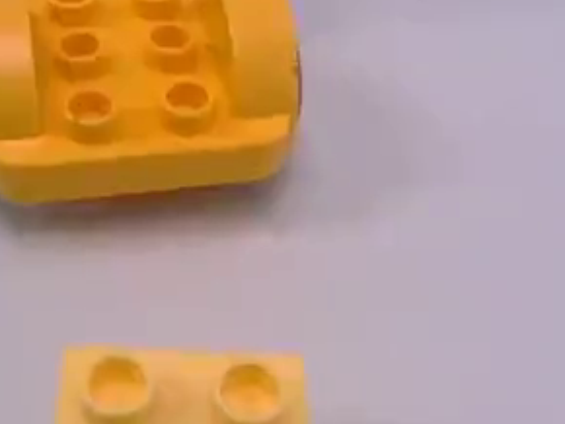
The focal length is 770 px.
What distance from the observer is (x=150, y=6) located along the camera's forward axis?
0.468 ft

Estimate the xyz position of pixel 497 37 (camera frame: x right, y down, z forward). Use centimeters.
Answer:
(4.9, -4.0, 19.2)

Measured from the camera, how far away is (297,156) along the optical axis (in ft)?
0.509

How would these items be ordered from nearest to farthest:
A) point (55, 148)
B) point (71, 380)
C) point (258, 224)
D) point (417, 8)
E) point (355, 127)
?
point (71, 380) → point (55, 148) → point (258, 224) → point (355, 127) → point (417, 8)

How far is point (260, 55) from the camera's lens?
0.130 meters

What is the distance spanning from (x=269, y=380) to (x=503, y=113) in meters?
0.099

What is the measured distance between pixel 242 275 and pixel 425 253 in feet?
0.111

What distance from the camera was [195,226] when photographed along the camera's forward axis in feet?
0.456

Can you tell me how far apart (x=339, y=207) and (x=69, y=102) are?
0.179 ft

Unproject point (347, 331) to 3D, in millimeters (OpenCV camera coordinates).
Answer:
(10, 20, 129)

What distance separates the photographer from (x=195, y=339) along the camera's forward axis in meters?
0.123

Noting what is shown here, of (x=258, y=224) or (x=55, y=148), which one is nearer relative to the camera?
(x=55, y=148)

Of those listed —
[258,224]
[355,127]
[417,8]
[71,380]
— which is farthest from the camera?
[417,8]

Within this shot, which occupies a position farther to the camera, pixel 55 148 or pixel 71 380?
pixel 55 148

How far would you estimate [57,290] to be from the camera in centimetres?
12.5

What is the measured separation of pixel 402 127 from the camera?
0.166 meters

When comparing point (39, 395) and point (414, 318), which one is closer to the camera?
point (39, 395)

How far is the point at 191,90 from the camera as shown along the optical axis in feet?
0.424

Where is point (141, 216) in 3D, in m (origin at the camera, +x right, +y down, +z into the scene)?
(-0.026, 0.001, 0.139)

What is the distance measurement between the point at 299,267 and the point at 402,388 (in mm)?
27

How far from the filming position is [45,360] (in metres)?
0.116

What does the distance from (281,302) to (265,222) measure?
0.018 m

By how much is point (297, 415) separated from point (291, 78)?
0.199ft
